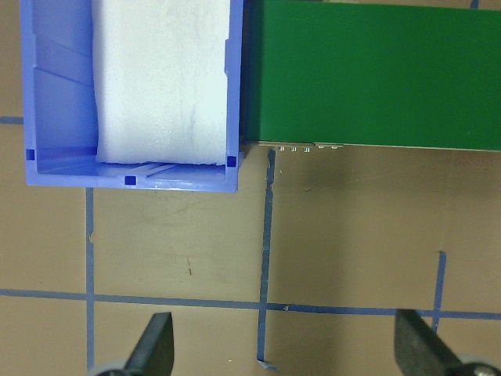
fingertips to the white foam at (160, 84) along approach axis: 28.9 centimetres.
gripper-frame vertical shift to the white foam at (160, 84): 15.1 centimetres up.
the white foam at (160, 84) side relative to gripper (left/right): Left.
